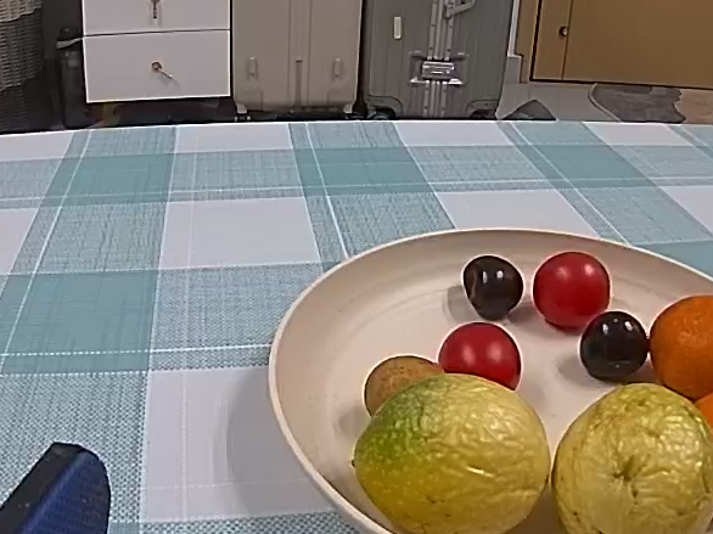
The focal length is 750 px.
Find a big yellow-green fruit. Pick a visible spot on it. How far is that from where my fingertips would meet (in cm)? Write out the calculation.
Where the fingertips would meet: at (418, 430), depth ≈ 13.1 cm
Big yellow-green fruit: at (449, 457), depth ≈ 21.1 cm
Forward = object depth − fingertip depth = 21.1 − 13.1 = 8.0 cm
Right of the fingertips ≈ 0.9 cm
Down from the fingertips ≈ 3.0 cm
Straight-line distance = √(forward² + right² + down²) = √(8.0² + 0.9² + 3.0²) = 8.6 cm
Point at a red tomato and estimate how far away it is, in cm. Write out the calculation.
Location: (571, 287)
Edge pixels: (541, 315), (600, 263)
Size in the image = √((600 − 541)² + (315 − 263)²) = 79 px
Real size ≈ 3.6 cm
Depth = focal length × real size ÷ size in the image = 750 × 3.6 ÷ 79 = 34.2 cm
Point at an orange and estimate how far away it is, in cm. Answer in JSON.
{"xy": [699, 336], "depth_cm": 29.3}
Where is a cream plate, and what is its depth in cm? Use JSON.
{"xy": [394, 298], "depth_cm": 34.8}
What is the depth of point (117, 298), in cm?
34.6
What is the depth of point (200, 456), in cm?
26.2
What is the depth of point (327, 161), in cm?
50.0
